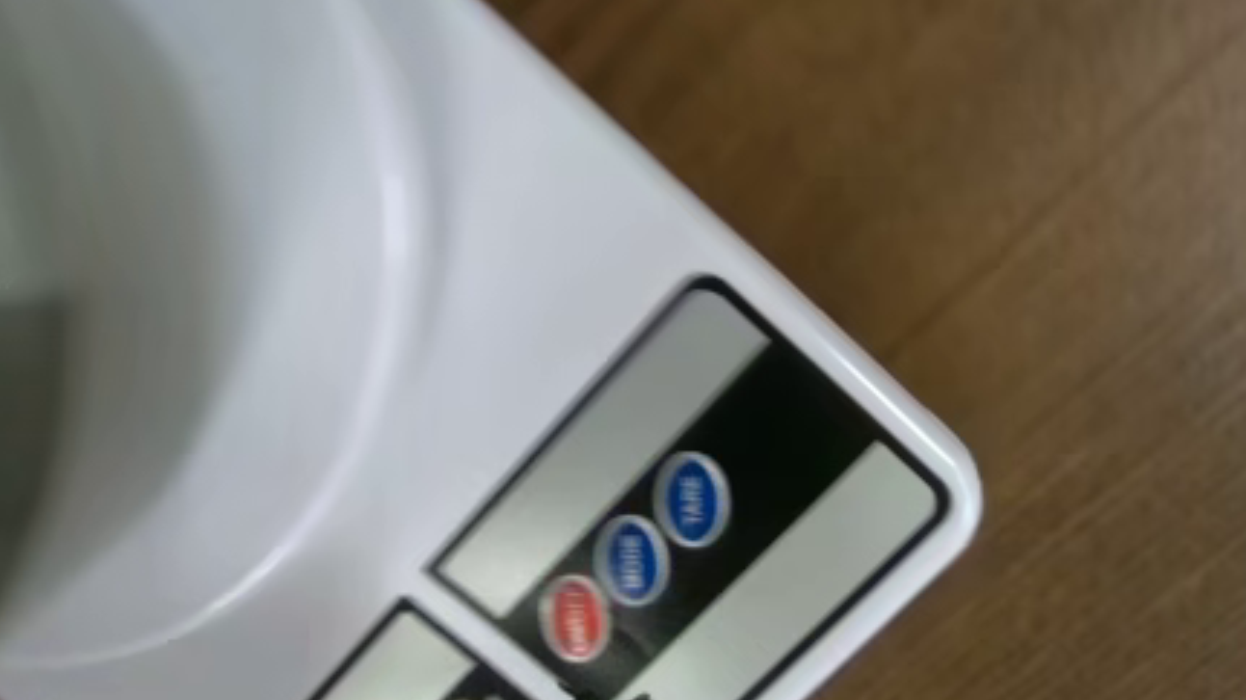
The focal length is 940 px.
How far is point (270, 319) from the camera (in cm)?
13.4
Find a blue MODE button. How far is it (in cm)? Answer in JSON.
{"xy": [692, 481], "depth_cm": 15.0}
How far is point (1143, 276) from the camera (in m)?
0.153
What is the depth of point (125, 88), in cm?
13.1
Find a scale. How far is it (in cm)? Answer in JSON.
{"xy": [556, 472], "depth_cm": 15.2}
